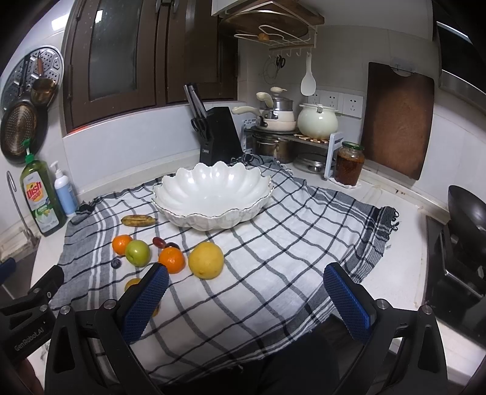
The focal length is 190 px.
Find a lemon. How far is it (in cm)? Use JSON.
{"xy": [206, 258], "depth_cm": 26.5}
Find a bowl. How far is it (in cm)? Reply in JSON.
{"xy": [218, 196], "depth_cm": 50.5}
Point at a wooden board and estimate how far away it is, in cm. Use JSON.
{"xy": [390, 115], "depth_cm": 45.1}
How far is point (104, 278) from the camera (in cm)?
25.5
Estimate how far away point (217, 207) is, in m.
0.47
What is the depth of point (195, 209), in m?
0.45
